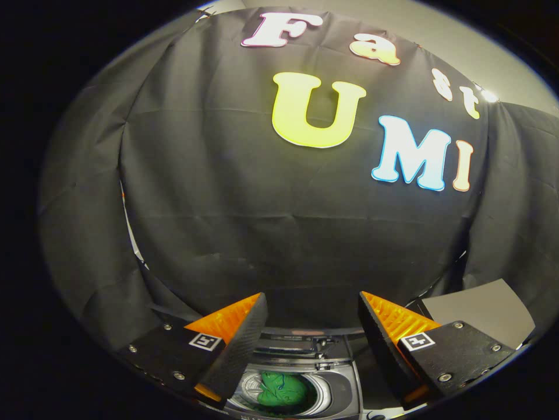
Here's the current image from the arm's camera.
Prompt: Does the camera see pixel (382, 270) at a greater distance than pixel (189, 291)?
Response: Yes.

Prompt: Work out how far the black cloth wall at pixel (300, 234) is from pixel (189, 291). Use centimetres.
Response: 53.5 cm.

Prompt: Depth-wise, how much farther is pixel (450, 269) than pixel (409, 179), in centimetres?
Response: 17.3 cm.

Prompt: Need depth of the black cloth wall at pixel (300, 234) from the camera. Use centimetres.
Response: 69.5 cm.

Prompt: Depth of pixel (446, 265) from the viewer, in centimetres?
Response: 77.2 cm.

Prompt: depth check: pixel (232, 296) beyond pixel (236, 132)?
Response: Yes.

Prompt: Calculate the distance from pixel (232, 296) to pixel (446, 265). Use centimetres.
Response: 121.2 cm.

